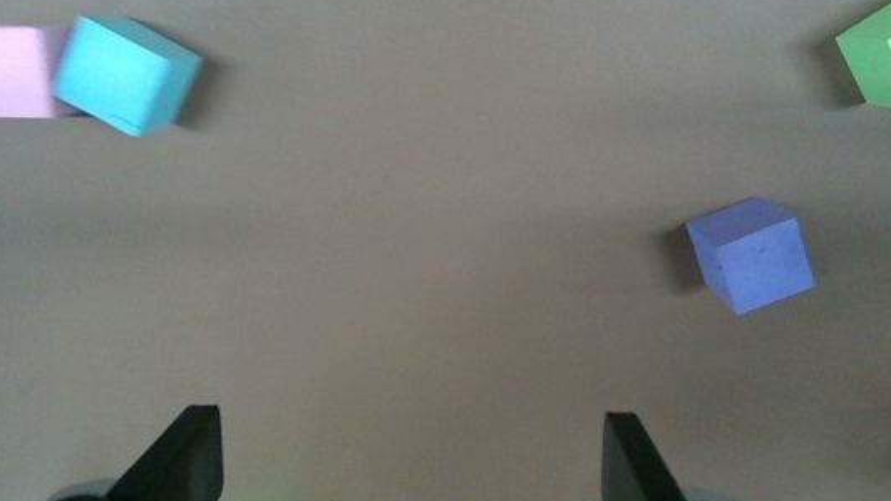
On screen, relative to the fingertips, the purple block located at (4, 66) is higher.
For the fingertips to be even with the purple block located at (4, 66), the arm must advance 27.1 cm.
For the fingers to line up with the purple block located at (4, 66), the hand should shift 28.7 cm to the left.
